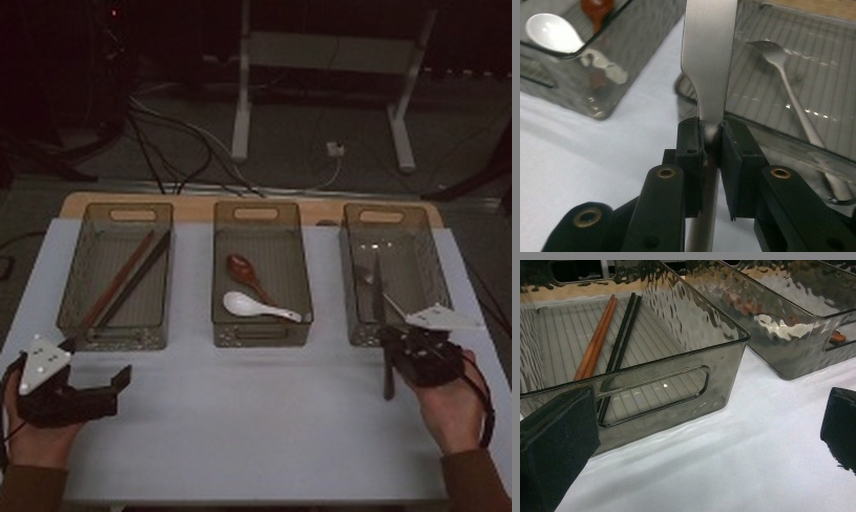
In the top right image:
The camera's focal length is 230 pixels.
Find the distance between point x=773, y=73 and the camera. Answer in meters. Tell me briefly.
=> Point x=773, y=73 lies at roughly 0.241 m from the camera.
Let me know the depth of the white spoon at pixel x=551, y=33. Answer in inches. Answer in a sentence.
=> From where the picture was taken, the white spoon at pixel x=551, y=33 is about 9.8 in away.
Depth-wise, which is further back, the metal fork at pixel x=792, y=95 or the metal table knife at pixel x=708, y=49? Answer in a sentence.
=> Ranking the metal fork at pixel x=792, y=95 and the metal table knife at pixel x=708, y=49 by depth, the farther comes out as the metal fork.
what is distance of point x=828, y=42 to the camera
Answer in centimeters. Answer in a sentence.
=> Relative to the camera, point x=828, y=42 sits at a depth of 27.1 cm.
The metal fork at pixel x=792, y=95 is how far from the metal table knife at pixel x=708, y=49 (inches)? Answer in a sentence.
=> The distance separating the metal table knife at pixel x=708, y=49 and the metal fork at pixel x=792, y=95 is roughly 5.9 in.
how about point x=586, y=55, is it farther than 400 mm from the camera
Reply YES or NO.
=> NO
